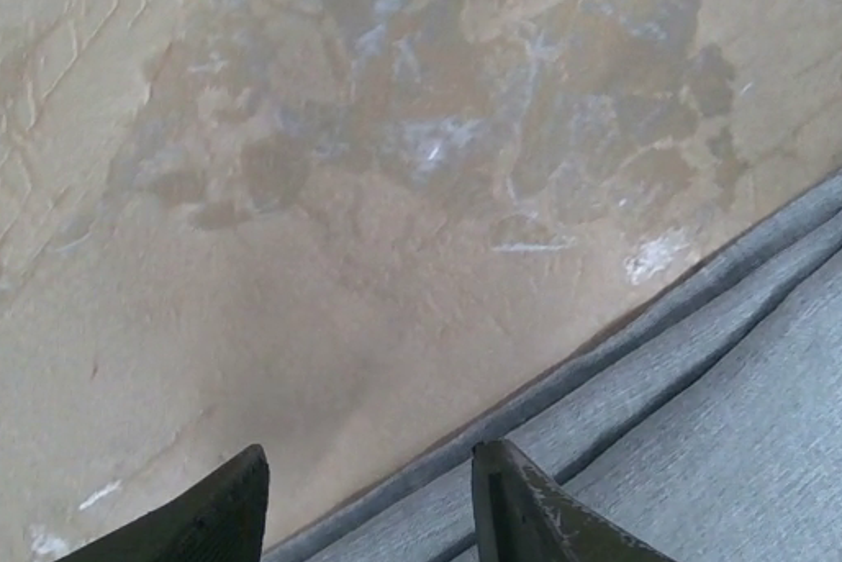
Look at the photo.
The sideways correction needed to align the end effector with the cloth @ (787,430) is 0.116m right.
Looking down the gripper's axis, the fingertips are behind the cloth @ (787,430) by 0.037m.
